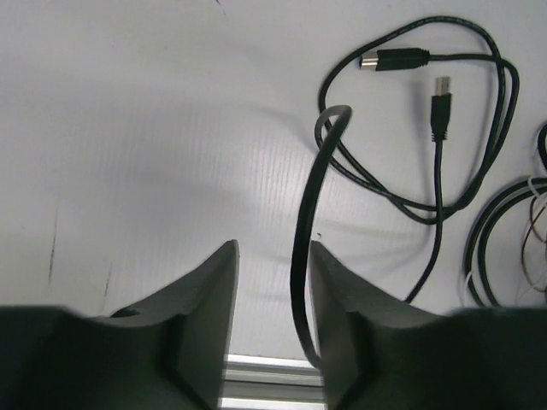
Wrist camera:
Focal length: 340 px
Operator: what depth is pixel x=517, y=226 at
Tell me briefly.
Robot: From the lens, pixel x=517, y=226 is about 0.315 m away.
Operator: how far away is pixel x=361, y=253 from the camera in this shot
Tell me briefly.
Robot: In this image, the depth of pixel x=361, y=253 is roughly 0.289 m.
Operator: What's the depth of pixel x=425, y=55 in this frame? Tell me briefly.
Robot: The camera sees pixel x=425, y=55 at a depth of 0.260 m.
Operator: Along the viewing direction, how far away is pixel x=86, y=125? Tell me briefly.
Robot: From where the picture was taken, pixel x=86, y=125 is about 0.236 m away.
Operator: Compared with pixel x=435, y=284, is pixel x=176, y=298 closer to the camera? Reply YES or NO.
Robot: YES
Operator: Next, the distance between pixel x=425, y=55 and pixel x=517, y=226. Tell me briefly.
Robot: Straight-line distance, pixel x=425, y=55 to pixel x=517, y=226: 0.185 m.
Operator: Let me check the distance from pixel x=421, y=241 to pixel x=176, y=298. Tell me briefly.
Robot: From pixel x=421, y=241 to pixel x=176, y=298 it is 0.265 m.
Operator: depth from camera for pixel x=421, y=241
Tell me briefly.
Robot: Pixel x=421, y=241 is at a depth of 0.298 m.
